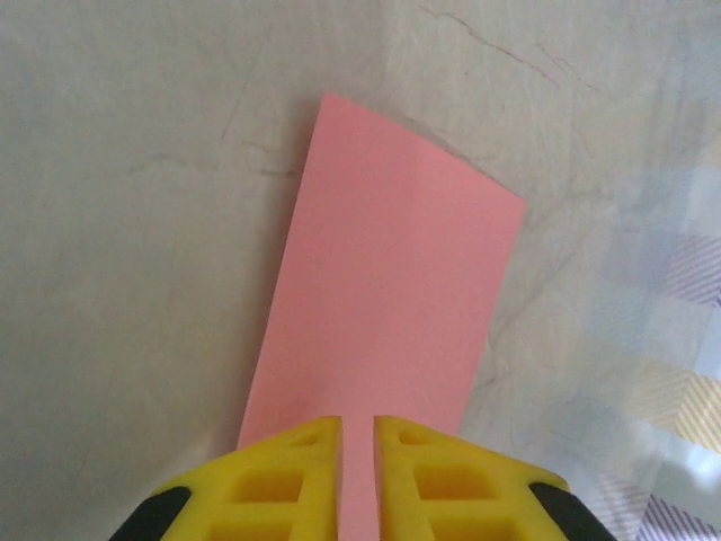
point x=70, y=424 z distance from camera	7.4 centimetres
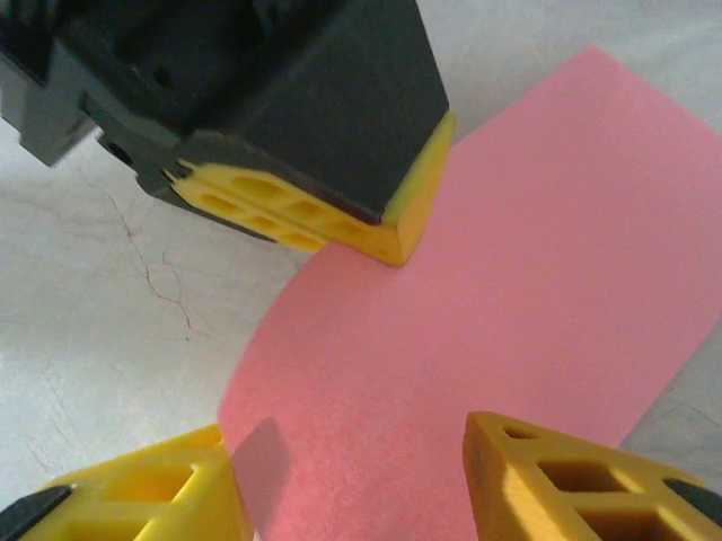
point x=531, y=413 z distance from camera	13.7 centimetres
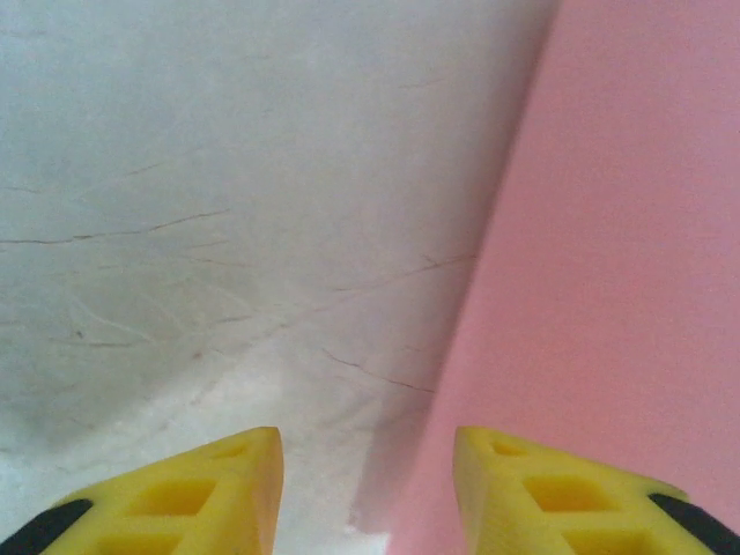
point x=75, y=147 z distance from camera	8.2 centimetres
